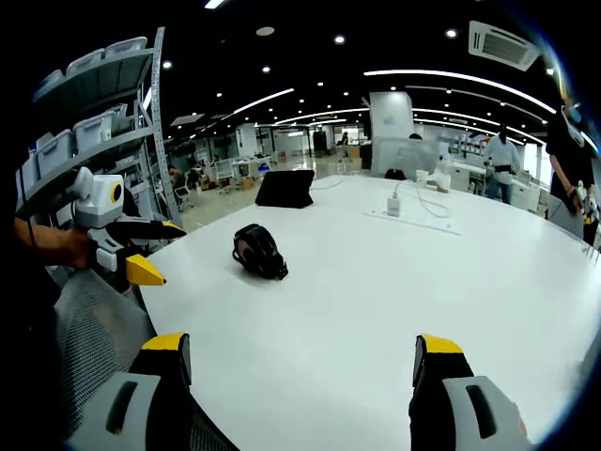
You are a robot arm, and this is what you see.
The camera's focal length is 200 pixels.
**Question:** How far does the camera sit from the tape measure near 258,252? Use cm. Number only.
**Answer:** 32.1

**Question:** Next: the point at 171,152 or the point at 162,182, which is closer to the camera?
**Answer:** point at 162,182

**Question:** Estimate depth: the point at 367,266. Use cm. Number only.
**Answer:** 34.3

